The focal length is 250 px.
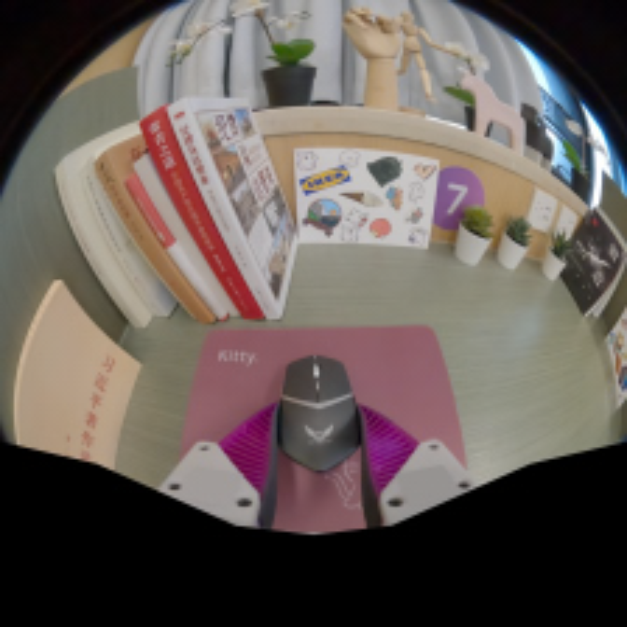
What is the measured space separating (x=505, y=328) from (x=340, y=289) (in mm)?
238

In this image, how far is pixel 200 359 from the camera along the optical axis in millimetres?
244

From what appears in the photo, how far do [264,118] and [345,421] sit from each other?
0.36 m

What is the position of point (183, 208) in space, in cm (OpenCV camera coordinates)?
(-11.0, -8.8, 17.2)

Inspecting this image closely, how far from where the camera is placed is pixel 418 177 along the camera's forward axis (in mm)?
295

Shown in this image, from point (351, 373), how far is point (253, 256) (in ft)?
0.48

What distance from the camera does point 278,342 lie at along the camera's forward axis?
0.844 ft

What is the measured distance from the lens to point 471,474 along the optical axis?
15.1 cm

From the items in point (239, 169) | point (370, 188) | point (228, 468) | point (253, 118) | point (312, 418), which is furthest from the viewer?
point (370, 188)

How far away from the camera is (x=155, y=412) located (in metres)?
0.20

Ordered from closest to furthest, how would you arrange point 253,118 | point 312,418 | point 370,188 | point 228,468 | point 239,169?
point 228,468 < point 312,418 < point 239,169 < point 253,118 < point 370,188

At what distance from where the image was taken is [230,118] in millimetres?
181

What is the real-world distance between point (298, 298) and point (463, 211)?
30.6 cm

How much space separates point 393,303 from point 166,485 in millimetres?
288

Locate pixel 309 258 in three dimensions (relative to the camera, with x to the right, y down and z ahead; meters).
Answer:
(-0.007, -0.079, 0.352)

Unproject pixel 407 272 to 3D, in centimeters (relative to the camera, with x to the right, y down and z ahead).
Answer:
(13.2, -5.7, 32.8)

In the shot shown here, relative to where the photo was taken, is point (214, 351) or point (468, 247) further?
point (468, 247)

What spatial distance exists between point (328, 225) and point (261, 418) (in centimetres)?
30.1

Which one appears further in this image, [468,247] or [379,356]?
[468,247]

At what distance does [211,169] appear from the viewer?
15.6cm

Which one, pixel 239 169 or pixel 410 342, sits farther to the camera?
pixel 410 342

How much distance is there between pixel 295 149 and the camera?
0.28 m

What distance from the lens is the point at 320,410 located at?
14.0cm
